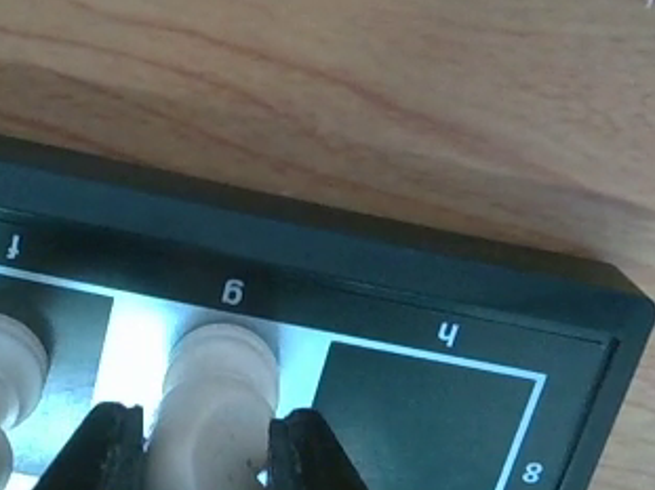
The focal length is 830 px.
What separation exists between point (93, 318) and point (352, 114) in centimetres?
4.9

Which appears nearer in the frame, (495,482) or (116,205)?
(116,205)

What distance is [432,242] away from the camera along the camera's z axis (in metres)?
0.13

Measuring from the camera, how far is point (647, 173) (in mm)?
139

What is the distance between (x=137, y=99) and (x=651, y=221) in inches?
3.34

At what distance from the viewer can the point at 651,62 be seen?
132 mm

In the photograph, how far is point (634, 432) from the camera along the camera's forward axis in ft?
0.51

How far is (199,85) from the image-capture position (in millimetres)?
122

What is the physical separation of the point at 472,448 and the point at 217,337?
4.4cm

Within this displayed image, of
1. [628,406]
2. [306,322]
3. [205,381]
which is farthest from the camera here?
[628,406]

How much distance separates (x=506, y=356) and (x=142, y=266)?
0.06m

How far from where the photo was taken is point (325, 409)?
0.412 feet

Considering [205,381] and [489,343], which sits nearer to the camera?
[205,381]

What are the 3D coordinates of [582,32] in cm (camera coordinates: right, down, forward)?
(3.8, -3.2, 12.9)

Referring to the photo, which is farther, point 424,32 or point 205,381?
point 424,32

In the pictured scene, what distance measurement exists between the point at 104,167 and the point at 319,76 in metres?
0.04

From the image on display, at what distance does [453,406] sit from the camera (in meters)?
0.13

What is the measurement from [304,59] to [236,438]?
5.9 centimetres

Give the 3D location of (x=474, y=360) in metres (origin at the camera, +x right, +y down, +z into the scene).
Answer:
(0.021, 0.017, 0.127)

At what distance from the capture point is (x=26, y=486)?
0.402 ft

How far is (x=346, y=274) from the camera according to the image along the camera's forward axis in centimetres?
11.9

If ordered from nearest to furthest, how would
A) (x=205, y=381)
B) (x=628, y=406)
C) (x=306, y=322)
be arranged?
(x=205, y=381) → (x=306, y=322) → (x=628, y=406)

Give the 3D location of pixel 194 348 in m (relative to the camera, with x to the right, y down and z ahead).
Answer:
(-0.018, 0.014, 0.114)
